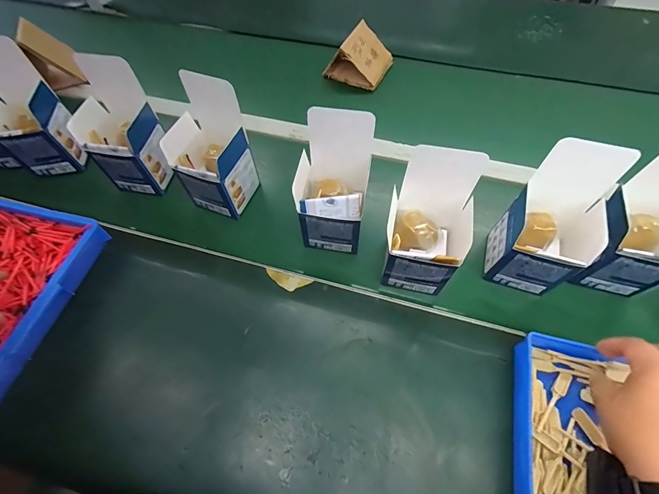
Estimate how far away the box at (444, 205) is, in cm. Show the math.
Edge pixels: (444, 147), (416, 292)
True span ≈ 18.3 cm
Apparent span = √((444 - 416)² + (292 - 147)²) = 148 px
Focal length ≈ 330 px
Depth = focal length × true span / apparent span = 330 × 18.3 / 148 = 40.8 cm
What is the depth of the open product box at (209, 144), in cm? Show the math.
Edge pixels: (185, 69), (226, 216)
True span ≈ 22.2 cm
Apparent span = √((226 - 185)² + (216 - 69)²) = 153 px
Depth = focal length × true span / apparent span = 330 × 22.2 / 153 = 47.9 cm
